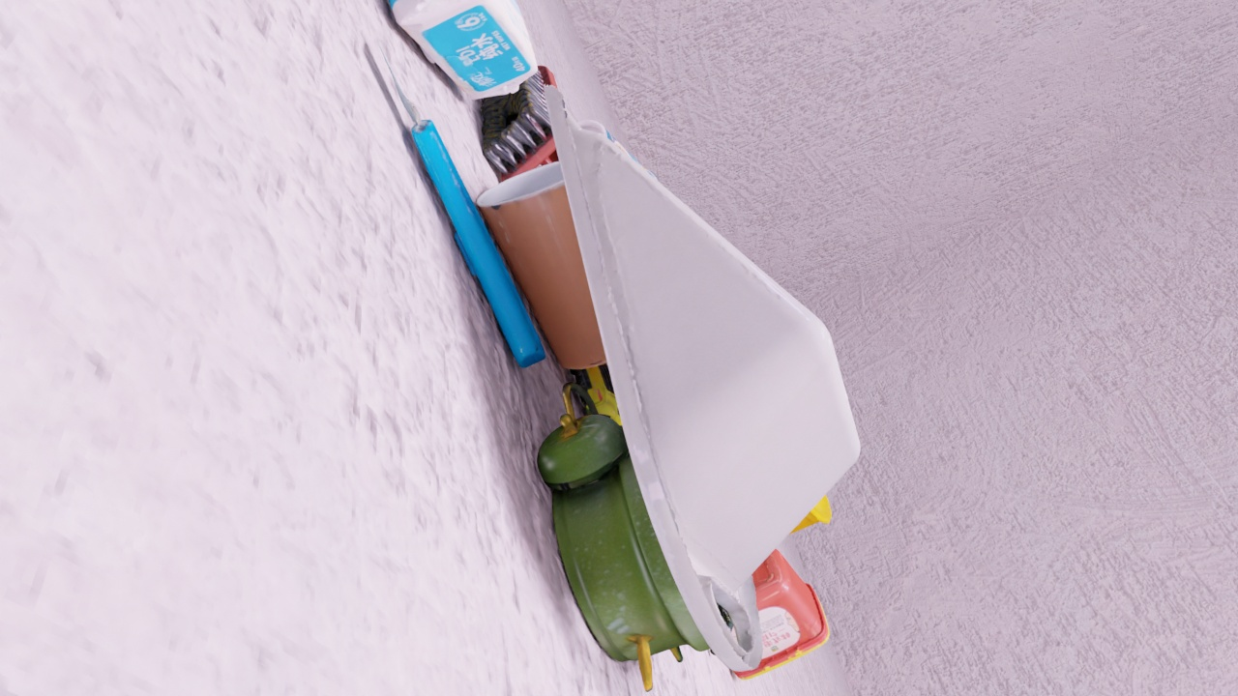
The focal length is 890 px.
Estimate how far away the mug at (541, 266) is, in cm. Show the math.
Edge pixels: (519, 174), (565, 368)
Actual span across the line of sight ≈ 12.9 cm
Span in pixels = sqrt((565 - 519)^2 + (368 - 174)^2) = 199 px
Distance = focal length * actual span / span in pixels = 890 * 12.9 / 199 = 57.7 cm
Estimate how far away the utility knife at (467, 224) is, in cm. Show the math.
Edge pixels: (376, 47), (535, 363)
Actual span across the line of sight ≈ 18.8 cm
Span in pixels = sqrt((535 - 376)^2 + (363 - 47)^2) = 354 px
Distance = focal length * actual span / span in pixels = 890 * 18.8 / 354 = 47.3 cm
